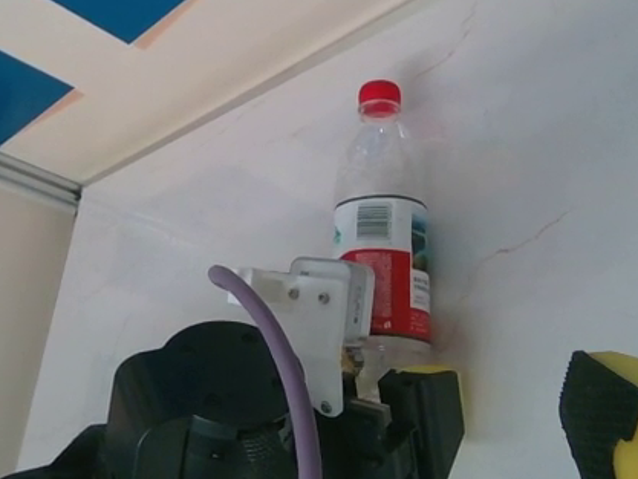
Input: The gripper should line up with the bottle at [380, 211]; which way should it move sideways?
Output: right
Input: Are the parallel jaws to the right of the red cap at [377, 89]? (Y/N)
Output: N
